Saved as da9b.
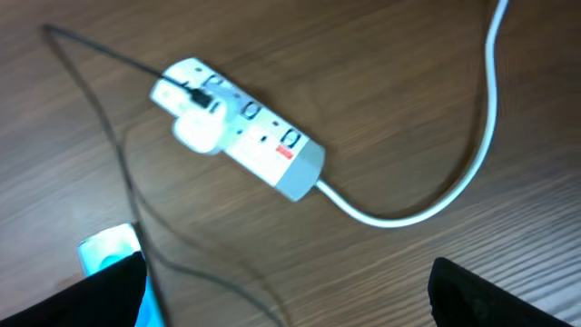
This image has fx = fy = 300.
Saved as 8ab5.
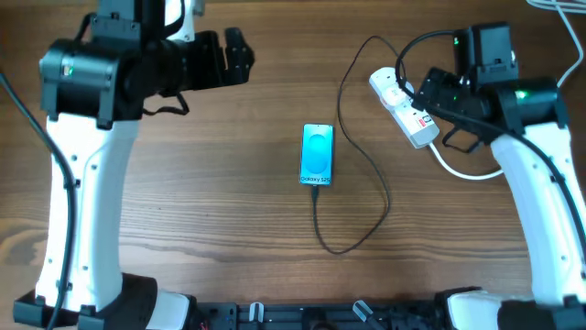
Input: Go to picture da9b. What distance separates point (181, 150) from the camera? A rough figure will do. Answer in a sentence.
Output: The scene depth at point (181, 150) is 14 in.
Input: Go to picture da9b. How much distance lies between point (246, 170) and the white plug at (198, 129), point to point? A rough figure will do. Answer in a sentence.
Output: The straight-line distance between point (246, 170) and the white plug at (198, 129) is 3 in.
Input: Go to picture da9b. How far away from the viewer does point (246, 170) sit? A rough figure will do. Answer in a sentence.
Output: The camera is separated from point (246, 170) by 14 in.
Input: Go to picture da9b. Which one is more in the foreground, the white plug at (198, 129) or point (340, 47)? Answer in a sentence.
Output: Between the white plug at (198, 129) and point (340, 47), the one more in the foreground is the white plug at (198, 129).
